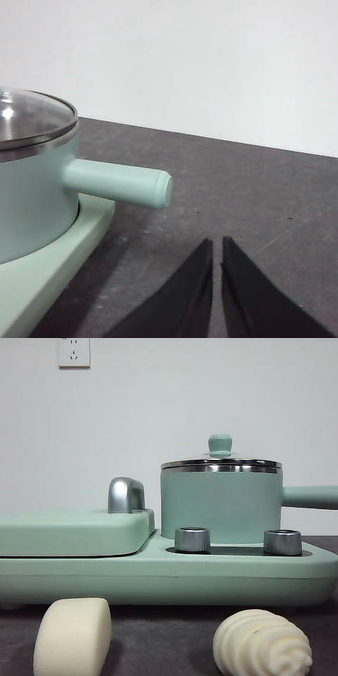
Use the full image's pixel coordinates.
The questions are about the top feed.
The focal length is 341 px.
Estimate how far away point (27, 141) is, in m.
0.232
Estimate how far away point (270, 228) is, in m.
0.440
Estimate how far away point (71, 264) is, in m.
0.270
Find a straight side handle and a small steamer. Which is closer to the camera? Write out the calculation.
Straight side handle: at (120, 182), depth ≈ 26.2 cm
Small steamer: at (15, 199), depth ≈ 23.7 cm
Compare the depths: 23.7 < 26.2
Answer: small steamer
